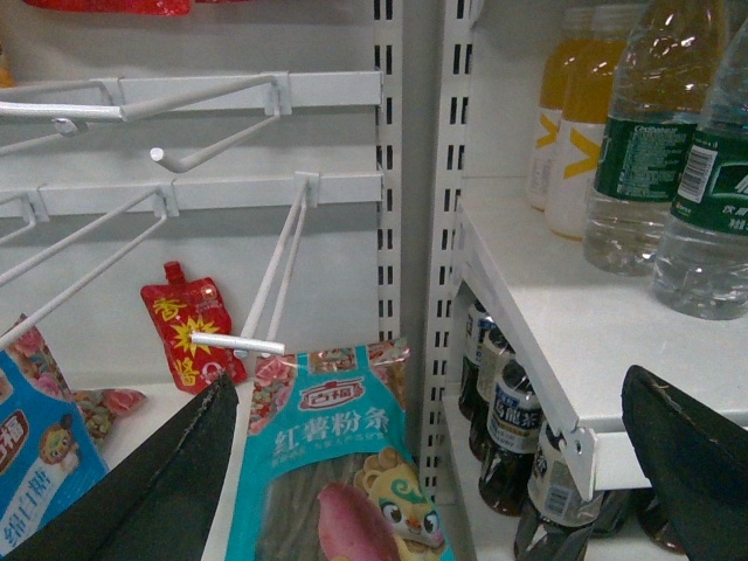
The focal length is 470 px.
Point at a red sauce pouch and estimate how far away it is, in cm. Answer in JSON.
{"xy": [182, 306], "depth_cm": 55.9}
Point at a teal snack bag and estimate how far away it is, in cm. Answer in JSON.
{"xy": [50, 461], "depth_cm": 35.8}
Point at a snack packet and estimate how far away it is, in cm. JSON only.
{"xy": [329, 470], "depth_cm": 44.4}
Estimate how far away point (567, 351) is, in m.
0.29
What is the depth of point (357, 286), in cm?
59.4
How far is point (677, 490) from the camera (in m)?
0.09
